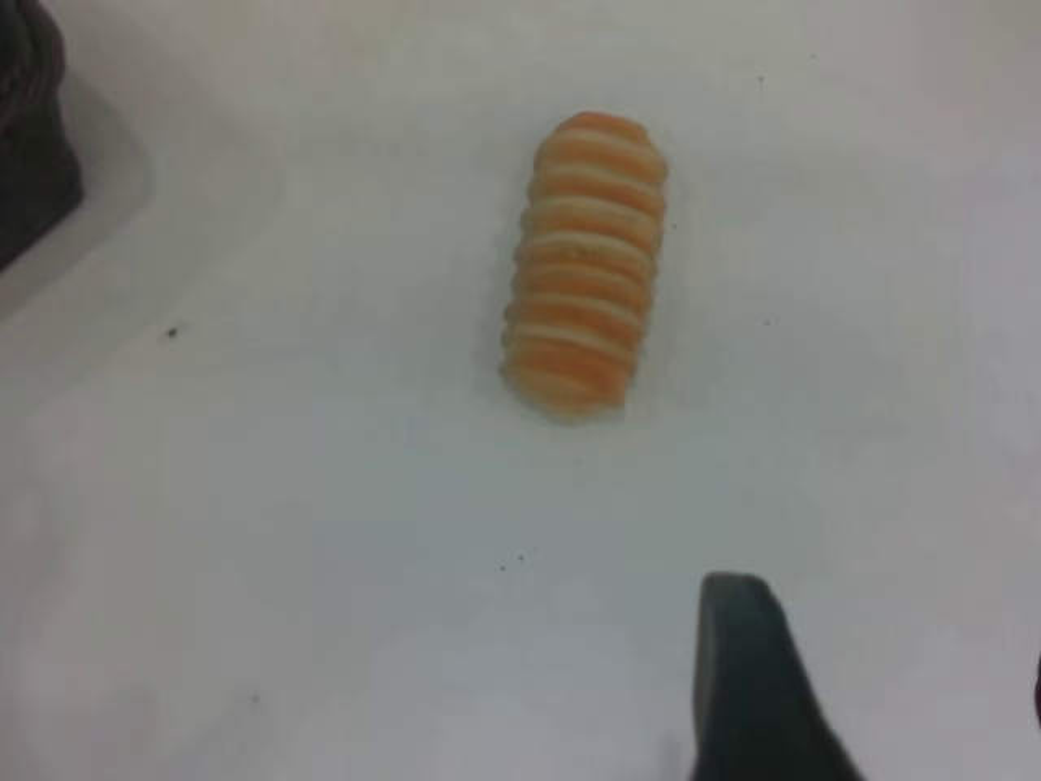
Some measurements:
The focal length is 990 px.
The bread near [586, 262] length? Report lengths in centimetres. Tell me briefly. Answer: From one end to the other, the bread near [586, 262] is roughly 14.2 cm.
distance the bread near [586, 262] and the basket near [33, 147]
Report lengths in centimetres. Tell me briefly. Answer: Going straight from the bread near [586, 262] to the basket near [33, 147] covers 24.6 cm.
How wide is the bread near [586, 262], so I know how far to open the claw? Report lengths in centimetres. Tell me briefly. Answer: The bread near [586, 262] measures 6.2 cm across.
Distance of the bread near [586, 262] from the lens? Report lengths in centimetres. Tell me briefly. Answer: The bread near [586, 262] sits 42.2 cm from the camera.
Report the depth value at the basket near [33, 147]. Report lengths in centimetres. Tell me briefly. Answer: The basket near [33, 147] sits 43.5 cm from the camera.
